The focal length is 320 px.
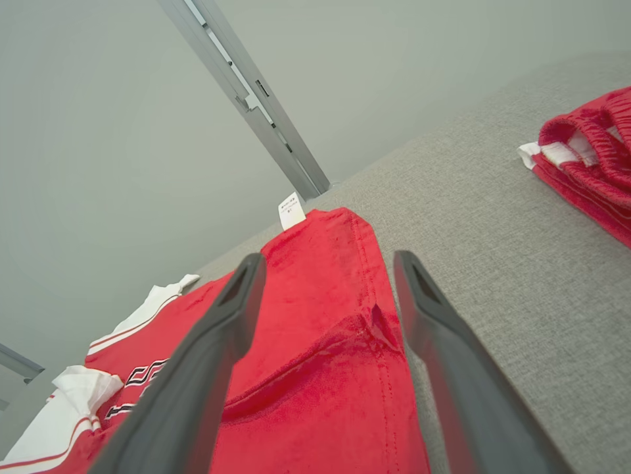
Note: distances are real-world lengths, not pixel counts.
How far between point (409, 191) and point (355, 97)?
0.422 meters

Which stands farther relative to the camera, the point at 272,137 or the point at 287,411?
the point at 272,137

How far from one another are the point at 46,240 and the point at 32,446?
0.591m

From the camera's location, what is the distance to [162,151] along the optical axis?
673 mm

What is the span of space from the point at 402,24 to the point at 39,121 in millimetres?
724

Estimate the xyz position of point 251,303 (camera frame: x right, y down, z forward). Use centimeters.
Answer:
(-1.8, 1.8, 9.0)

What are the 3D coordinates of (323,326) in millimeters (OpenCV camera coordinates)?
(6, 64, 233)

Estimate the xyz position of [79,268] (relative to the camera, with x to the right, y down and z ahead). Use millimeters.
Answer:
(-584, 79, 799)

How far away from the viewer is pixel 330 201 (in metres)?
0.405

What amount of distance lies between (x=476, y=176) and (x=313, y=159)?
478 mm

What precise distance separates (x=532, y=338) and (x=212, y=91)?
0.649 metres

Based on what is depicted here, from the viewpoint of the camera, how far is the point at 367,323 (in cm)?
18.7

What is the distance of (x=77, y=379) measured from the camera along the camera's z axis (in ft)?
1.095

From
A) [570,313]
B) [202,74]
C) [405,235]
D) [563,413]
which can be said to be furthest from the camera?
[202,74]

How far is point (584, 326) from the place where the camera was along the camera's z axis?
15.5cm

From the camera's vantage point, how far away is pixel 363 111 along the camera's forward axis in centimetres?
67.5

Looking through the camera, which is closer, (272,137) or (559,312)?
(559,312)

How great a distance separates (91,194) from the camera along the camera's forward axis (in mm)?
704

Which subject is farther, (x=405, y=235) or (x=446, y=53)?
(x=446, y=53)

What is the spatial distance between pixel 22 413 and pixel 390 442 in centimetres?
56.9

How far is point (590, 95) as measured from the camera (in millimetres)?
282

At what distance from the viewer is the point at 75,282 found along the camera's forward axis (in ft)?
2.686

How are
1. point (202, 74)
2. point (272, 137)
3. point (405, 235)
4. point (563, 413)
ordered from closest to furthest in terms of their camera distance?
point (563, 413), point (405, 235), point (202, 74), point (272, 137)
